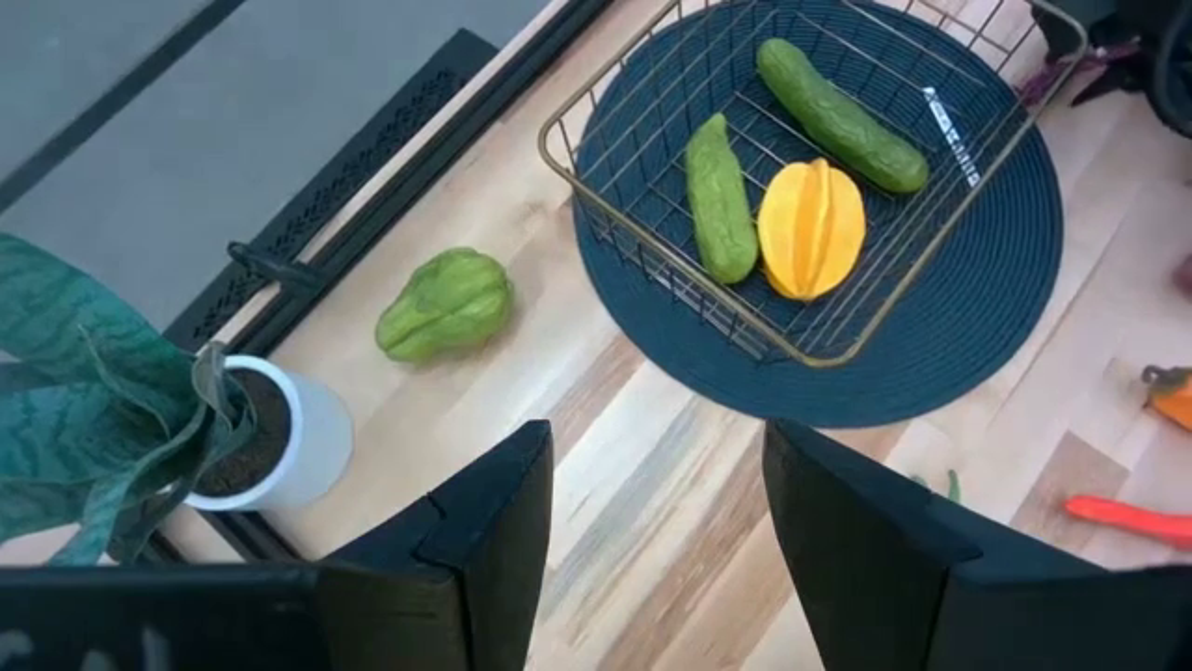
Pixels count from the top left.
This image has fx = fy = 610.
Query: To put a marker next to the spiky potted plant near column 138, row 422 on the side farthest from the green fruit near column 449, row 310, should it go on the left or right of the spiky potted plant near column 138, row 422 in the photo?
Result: left
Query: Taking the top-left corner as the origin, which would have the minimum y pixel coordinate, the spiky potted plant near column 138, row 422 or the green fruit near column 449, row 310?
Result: the green fruit
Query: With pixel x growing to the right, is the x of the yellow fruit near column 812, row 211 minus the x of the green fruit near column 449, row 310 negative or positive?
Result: positive
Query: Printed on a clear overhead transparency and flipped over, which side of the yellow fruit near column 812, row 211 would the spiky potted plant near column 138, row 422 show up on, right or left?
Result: right
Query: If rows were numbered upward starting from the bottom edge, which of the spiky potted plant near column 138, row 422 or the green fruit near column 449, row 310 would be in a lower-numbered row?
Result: the spiky potted plant
